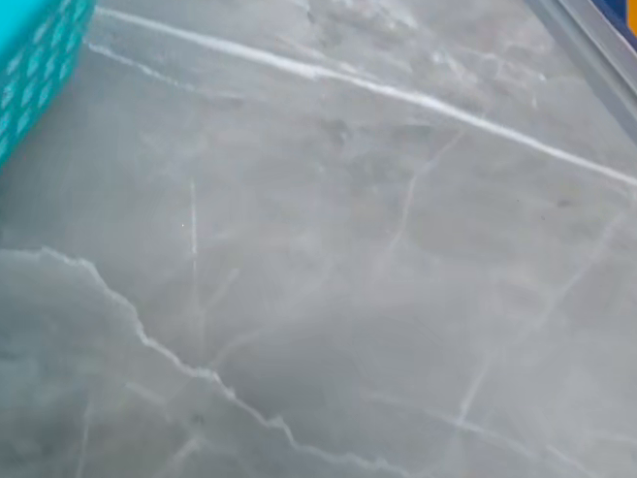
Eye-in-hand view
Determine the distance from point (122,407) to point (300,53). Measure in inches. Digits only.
5

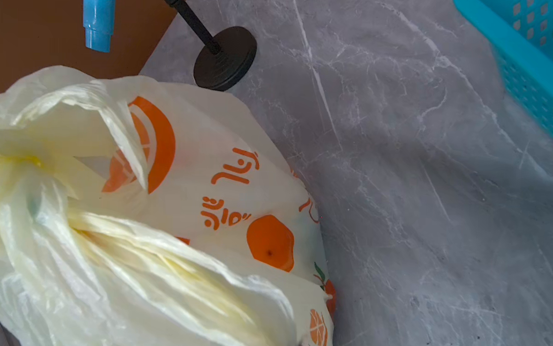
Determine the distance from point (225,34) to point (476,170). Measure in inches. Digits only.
17

